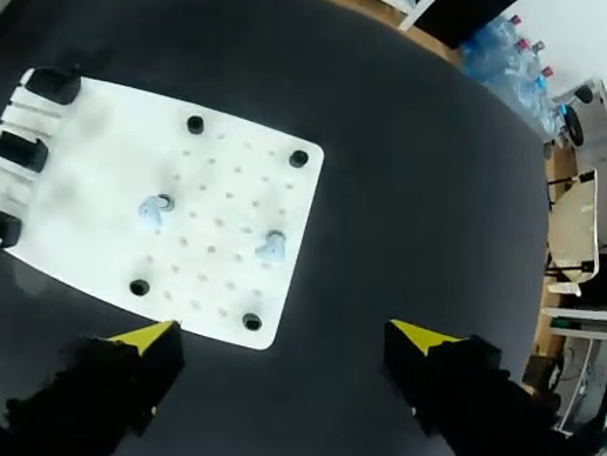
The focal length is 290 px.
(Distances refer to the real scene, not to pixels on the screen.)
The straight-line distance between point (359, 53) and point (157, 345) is 295 millimetres.
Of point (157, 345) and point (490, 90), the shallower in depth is point (157, 345).
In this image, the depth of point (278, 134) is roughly 213 millimetres.
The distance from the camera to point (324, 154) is 229 millimetres.
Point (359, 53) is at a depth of 253 millimetres.
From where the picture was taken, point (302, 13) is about 241 millimetres away.
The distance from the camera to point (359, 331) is 224 millimetres.
